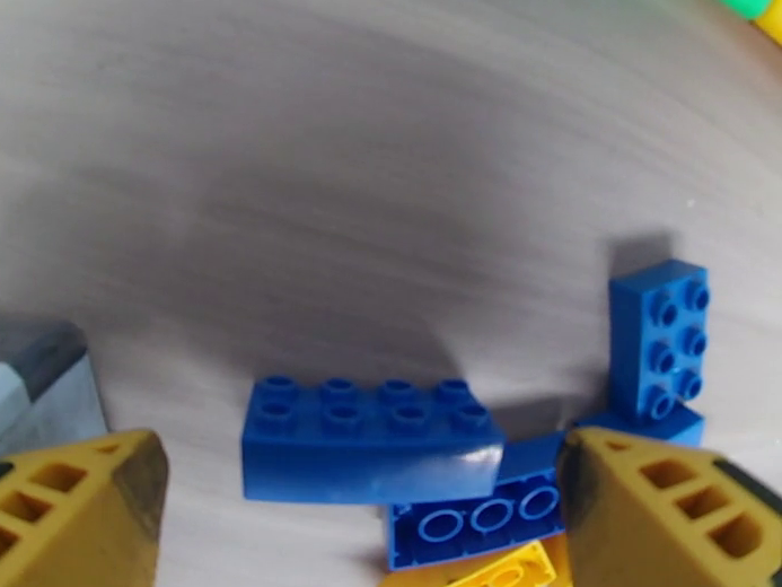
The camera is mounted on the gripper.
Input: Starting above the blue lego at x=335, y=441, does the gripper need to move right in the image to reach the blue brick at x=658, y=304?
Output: yes
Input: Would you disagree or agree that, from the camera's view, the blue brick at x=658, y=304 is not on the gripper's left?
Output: agree
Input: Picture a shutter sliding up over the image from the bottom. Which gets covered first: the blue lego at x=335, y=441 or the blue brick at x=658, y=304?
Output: the blue lego
